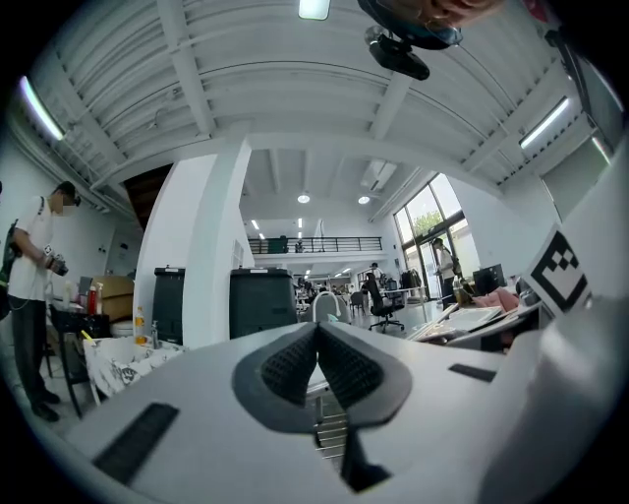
Q1. The spot at column 358, row 249 and the spot at column 407, row 141: which is further from the camera? Tell me briefly.
A1. The spot at column 358, row 249, by depth.

Q2. What's the depth to the spot at column 389, row 224? Tell me briefly.
A2. Roughly 6.4 m.

Q3. How far from the spot at column 407, row 141 is the spot at column 338, row 145? Tell me briefly.
A3. About 1.0 m.

